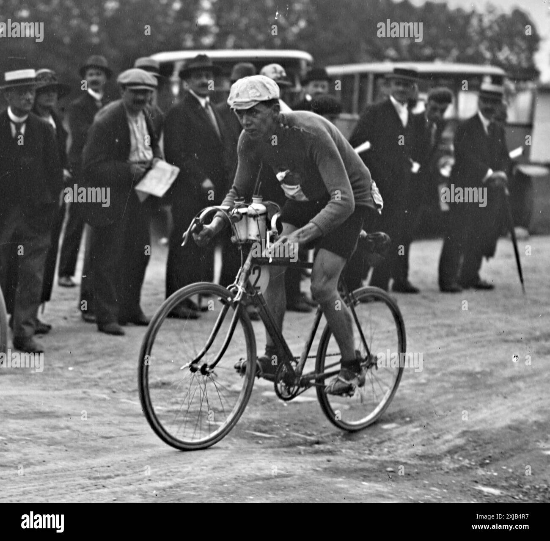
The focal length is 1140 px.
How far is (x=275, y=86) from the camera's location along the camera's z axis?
5672mm

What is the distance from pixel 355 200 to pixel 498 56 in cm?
2328

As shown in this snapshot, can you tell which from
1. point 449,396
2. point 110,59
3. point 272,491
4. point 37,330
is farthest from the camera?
point 110,59

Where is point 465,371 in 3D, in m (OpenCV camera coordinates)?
(1.31, 0.70, 7.84)

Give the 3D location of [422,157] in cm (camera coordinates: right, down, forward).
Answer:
(146, -113, 1134)

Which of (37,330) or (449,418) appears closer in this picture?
(449,418)

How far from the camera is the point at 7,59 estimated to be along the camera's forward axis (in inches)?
346

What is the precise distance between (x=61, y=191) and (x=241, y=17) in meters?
19.2

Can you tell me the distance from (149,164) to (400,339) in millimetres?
3266

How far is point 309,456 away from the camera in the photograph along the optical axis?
5.70 meters

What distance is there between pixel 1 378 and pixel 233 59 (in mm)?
9497

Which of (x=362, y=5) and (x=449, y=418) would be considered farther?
(x=362, y=5)

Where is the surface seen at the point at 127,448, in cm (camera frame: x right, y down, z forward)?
(-73, 87, 561)

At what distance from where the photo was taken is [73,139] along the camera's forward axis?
10.3 meters

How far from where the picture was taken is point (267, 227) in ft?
19.1

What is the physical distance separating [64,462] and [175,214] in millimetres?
4657

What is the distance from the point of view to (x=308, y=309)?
32.9 feet

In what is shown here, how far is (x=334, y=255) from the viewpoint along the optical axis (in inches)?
232

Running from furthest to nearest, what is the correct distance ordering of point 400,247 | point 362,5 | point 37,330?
point 362,5 > point 400,247 > point 37,330

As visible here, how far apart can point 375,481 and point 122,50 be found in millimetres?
21653

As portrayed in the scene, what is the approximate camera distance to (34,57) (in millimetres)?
25234

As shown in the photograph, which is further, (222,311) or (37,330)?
(37,330)

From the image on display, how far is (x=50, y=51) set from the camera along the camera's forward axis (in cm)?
2633
